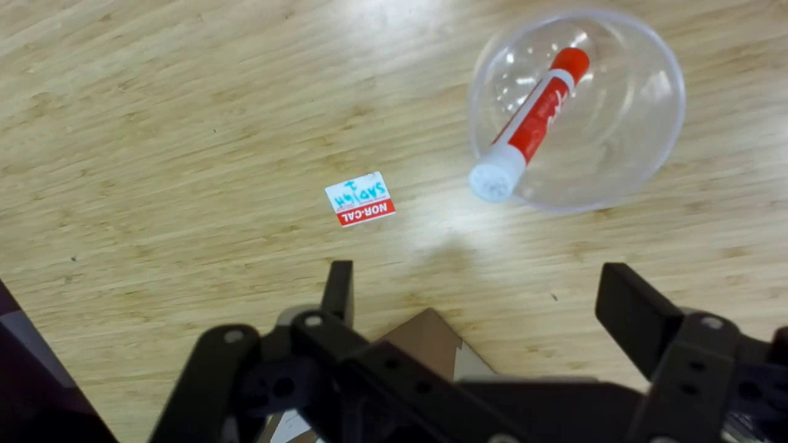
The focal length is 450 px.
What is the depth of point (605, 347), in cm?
39.0
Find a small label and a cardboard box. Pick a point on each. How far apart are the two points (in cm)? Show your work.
Small label: at (361, 199), depth: about 37.1 cm
Cardboard box: at (426, 341), depth: about 37.2 cm
Difference across the image: about 12.9 cm
Depth difference = 37.2 - 37.1 = 0.1 cm
Straight-line distance = sqrt(difference across the image^2 + depth difference^2) = sqrt(12.9^2 + 0.1^2) = 12.9 cm
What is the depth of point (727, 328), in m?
0.114
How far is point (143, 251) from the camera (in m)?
0.449
